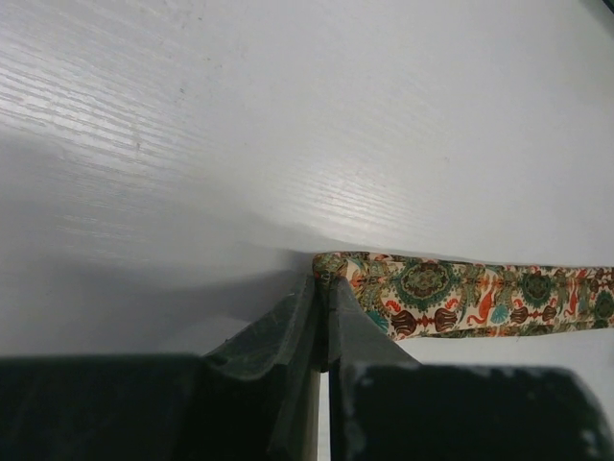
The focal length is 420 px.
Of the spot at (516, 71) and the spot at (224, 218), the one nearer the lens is the spot at (224, 218).
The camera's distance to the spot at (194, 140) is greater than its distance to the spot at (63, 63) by 2.0 cm.
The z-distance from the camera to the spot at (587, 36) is 26.5 cm.
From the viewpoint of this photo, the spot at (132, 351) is 12.9 cm away.
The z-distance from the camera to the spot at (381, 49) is 16.8 cm.
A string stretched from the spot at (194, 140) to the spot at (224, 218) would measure 2.6 cm.
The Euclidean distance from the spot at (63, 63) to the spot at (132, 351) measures 8.2 cm.
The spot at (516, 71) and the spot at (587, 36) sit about 9.3 cm from each other.
